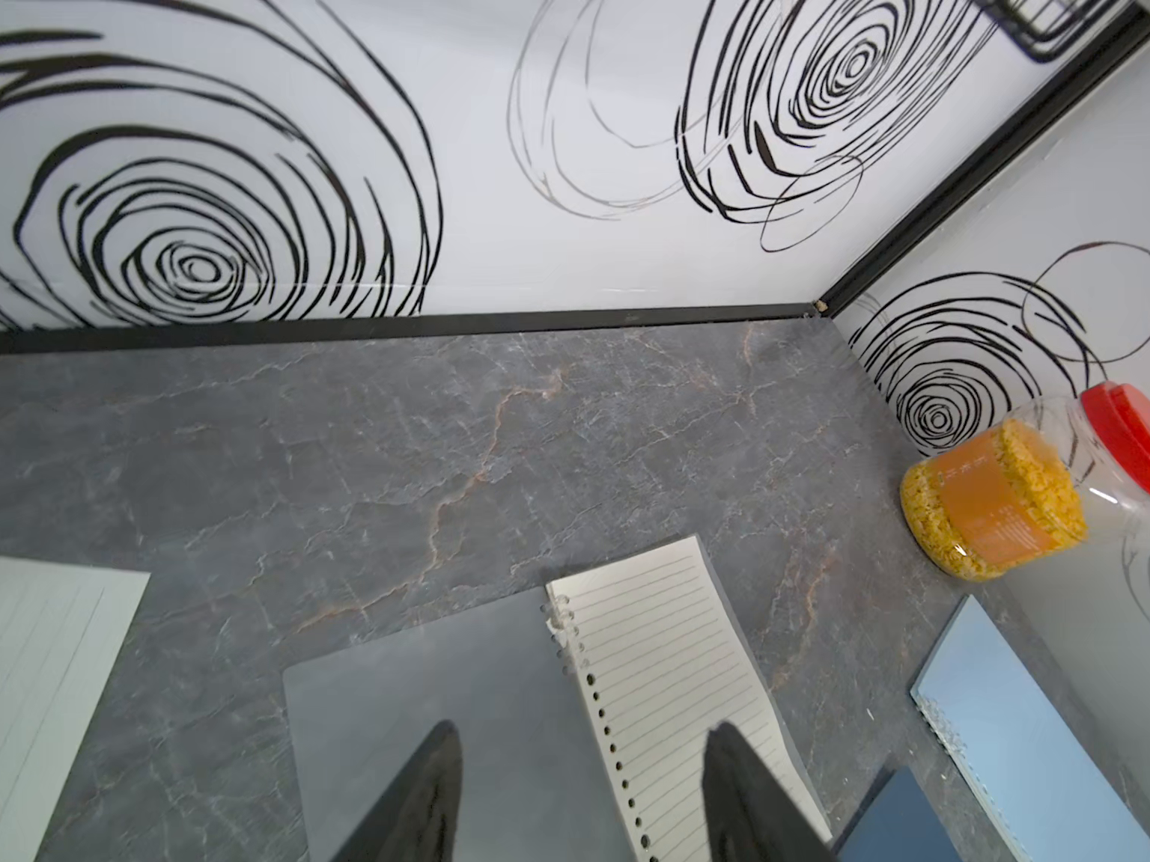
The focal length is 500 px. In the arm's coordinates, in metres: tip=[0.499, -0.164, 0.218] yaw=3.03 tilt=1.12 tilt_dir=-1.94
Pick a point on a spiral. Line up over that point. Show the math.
Spiral: pixel (134, 160)
Going straight down, the gripper lands at: (397, 783)
Offset right in the picture ≈ -0.192 m
Offset up in the picture ≈ 0.249 m
Picture right, in the arm's axes = (cos(yaw), sin(yaw)) = (cos(3.03), sin(3.03)) = (-0.994, 0.111)
Picture up, in the arm's axes = (-sin(yaw), cos(yaw)) = (-0.111, -0.994)
Move = offset right · picture right + offset up · picture up = -0.192 · (-0.994, 0.111) + 0.249 · (-0.111, -0.994) = (0.163, -0.269) m
New position = tip + move = (0.499, -0.164) + (0.163, -0.269) = (0.662, -0.433) m
Length of the move = √(0.163² + (-0.269)²) = 0.315 m
Lined up already (within 0.02 m)? 0.315 ≥ 0.02, so no
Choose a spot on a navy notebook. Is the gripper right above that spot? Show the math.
Navy notebook: pixel (898, 852)
Going straight down, the gripper lands at: (397, 783)
Offset right in the picture ≈ 0.352 m
Offset up in the picture ≈ -0.036 m
Picture right, in the arm's axes = (cos(yaw), sin(yaw)) = (cos(3.03), sin(3.03)) = (-0.994, 0.111)
Picture up, in the arm's axes = (-sin(yaw), cos(yaw)) = (-0.111, -0.994)
Move = offset right · picture right + offset up · picture up = 0.352 · (-0.994, 0.111) + (-0.036) · (-0.111, -0.994) = (-0.346, 0.075) m
New position = tip + move = (0.499, -0.164) + (-0.346, 0.075) = (0.153, -0.089) m
Length of the move = √((-0.346)² + 0.075²) = 0.354 m
Lined up (within 0.02 m)? 0.354 ≥ 0.02, so no
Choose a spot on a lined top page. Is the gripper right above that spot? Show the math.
Lined top page: pixel (668, 678)
Going straight down, the gripper lands at: (397, 783)
Offset right in the picture ≈ 0.167 m
Offset up in the picture ≈ 0.059 m
Picture right, in the arm's axes = (cos(yaw), sin(yaw)) = (cos(3.03), sin(3.03)) = (-0.994, 0.111)
Picture up, in the arm's axes = (-sin(yaw), cos(yaw)) = (-0.111, -0.994)
Move = offset right · picture right + offset up · picture up = 0.167 · (-0.994, 0.111) + 0.059 · (-0.111, -0.994) = (-0.173, -0.040) m
New position = tip + move = (0.499, -0.164) + (-0.173, -0.040) = (0.326, -0.204) m
Length of the move = √((-0.173)² + (-0.040)²) = 0.178 m
Lined up (within 0.02 m)? 0.178 ≥ 0.02, so no
